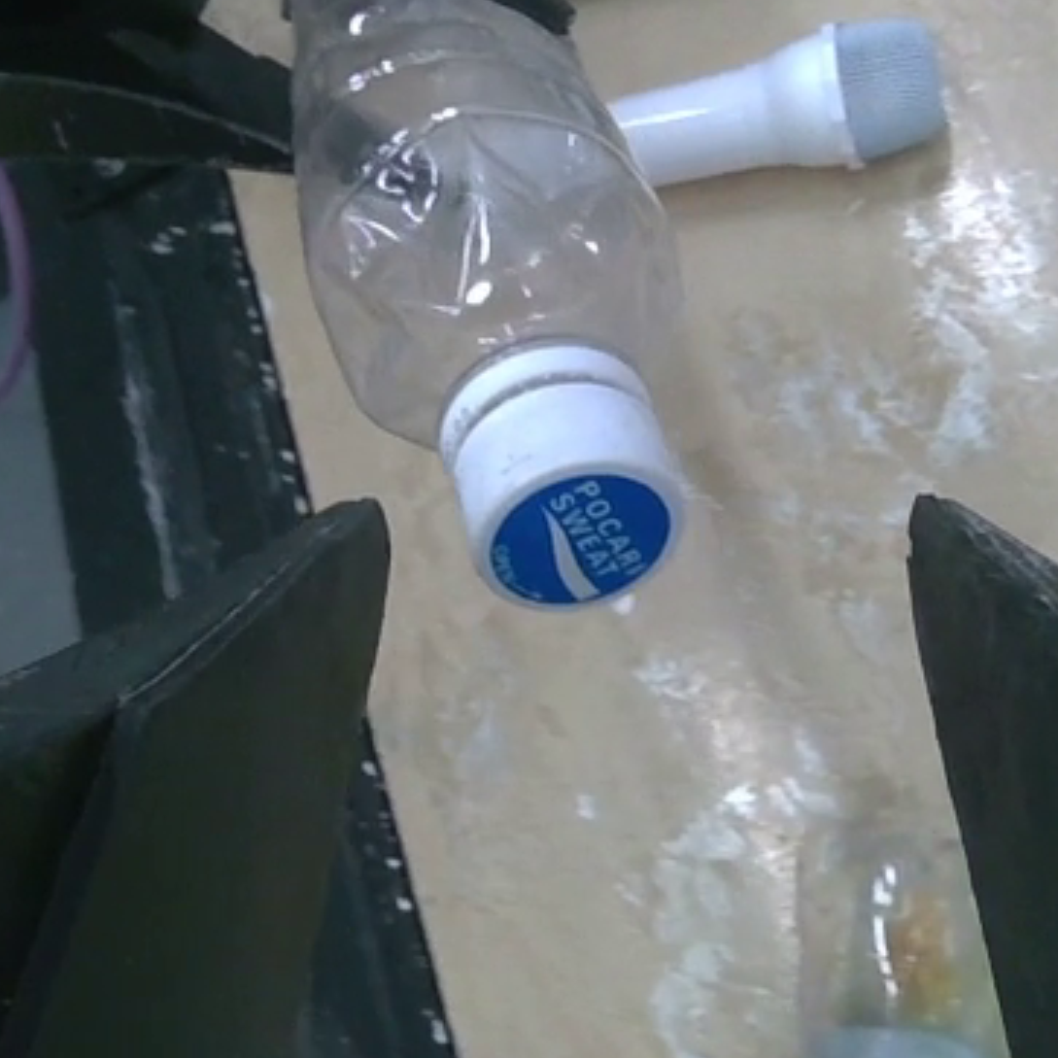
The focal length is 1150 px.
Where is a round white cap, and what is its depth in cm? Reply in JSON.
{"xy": [555, 453], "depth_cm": 14.4}
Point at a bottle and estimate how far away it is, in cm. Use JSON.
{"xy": [491, 249], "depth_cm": 16.8}
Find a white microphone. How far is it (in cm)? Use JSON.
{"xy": [846, 97], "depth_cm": 36.9}
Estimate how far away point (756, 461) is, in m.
0.398
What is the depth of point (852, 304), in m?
0.400
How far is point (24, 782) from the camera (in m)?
0.065
